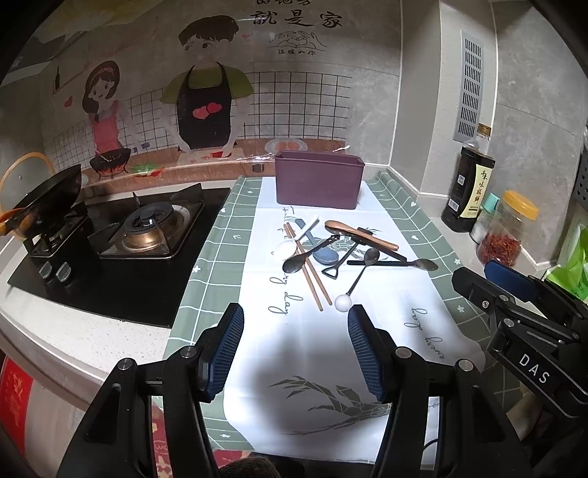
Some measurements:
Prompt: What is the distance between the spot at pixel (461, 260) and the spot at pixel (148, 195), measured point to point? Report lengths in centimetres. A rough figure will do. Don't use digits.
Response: Eighty-two centimetres.

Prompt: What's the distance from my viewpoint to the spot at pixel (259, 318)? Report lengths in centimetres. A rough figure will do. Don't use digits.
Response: Twenty-seven centimetres.

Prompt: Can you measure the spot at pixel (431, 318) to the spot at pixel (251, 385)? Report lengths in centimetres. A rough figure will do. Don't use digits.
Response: Twenty-five centimetres.

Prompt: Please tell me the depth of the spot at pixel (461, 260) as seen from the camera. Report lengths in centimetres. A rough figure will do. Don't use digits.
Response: Thirty-seven centimetres.

